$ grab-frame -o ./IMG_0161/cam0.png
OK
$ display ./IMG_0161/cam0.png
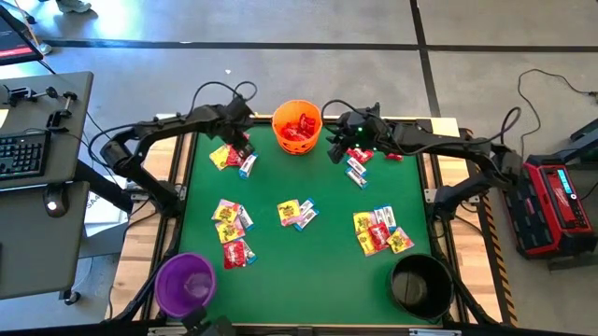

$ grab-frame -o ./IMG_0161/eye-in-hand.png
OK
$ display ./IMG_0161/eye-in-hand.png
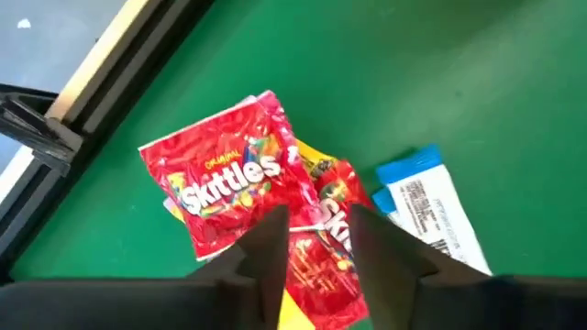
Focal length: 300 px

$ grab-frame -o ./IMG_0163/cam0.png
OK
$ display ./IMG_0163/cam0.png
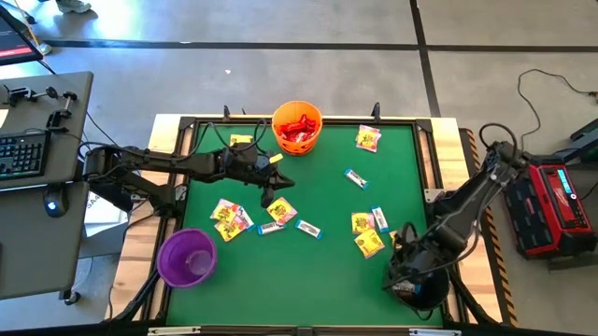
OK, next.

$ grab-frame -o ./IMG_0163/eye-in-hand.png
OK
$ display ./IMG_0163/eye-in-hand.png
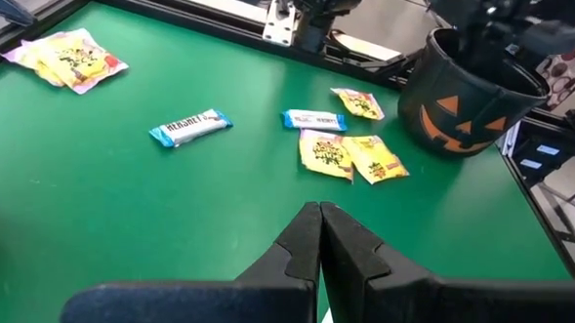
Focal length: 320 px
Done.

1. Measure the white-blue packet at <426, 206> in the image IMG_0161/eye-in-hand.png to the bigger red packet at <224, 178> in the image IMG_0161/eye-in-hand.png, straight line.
4.1 inches
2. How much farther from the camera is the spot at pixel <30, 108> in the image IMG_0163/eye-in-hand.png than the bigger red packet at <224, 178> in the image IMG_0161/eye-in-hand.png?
7.2 inches
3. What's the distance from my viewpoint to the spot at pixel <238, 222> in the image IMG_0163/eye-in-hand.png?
12.1 inches
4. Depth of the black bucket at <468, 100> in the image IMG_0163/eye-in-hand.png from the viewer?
15.0 inches
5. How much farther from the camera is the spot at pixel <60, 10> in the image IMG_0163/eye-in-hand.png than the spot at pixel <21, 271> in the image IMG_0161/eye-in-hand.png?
9.9 inches
